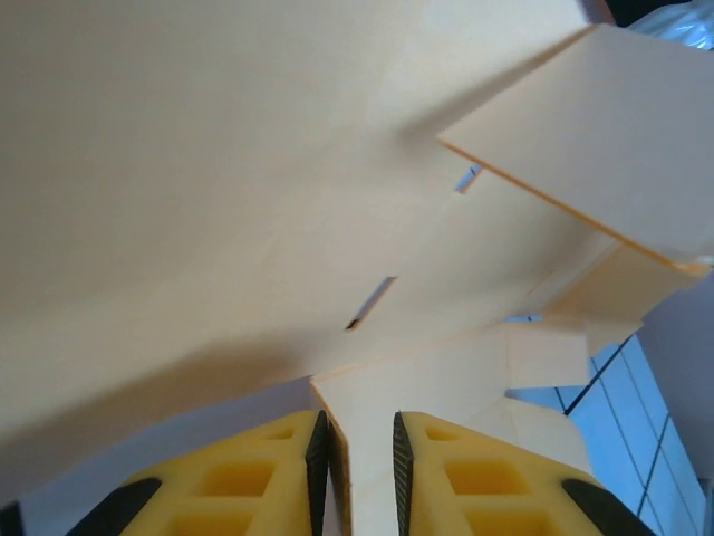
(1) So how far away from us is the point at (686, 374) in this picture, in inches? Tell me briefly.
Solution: Looks like 21.1 inches.
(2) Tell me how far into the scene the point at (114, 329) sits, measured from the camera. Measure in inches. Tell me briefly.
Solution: Approximately 2.6 inches.
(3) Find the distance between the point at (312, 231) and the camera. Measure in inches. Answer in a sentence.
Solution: The depth is 3.0 inches.
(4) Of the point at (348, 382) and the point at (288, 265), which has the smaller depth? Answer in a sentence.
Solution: It looks like the point at (288, 265) is nearer.
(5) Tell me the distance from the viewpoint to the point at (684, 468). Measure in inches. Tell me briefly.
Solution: Approximately 18.8 inches.
